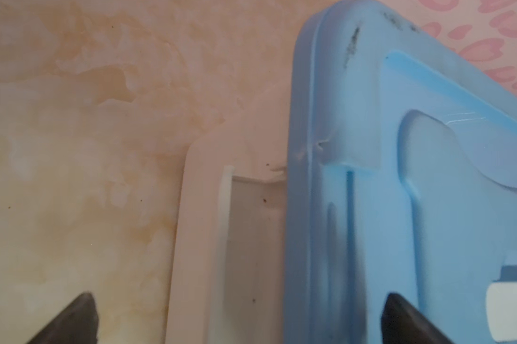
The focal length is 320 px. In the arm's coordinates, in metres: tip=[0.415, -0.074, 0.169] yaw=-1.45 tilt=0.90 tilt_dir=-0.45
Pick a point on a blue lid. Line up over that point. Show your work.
Blue lid: pixel (437, 187)
Going straight down, the gripper lands at: (105, 260)
Offset right in the picture: about 0.092 m
Offset up in the picture: about 0.037 m
Picture right, in the arm's axes = (cos(yaw), sin(yaw)) = (cos(-1.45), sin(-1.45)) = (0.121, -0.993)
Picture up, in the arm's axes = (-sin(yaw), cos(yaw)) = (0.993, 0.121)
Move = offset right * picture right + offset up * picture up = 0.092 * (0.121, -0.993) + 0.037 * (0.993, 0.121) = (0.048, -0.087) m
New position = tip + move = (0.415, -0.074) + (0.048, -0.087) = (0.463, -0.161) m
Length of the move = sqrt(0.048^2 + (-0.087)^2) = 0.099 m
Lined up to begin with (within 0.02 m)? 0.099 >= 0.02, so no
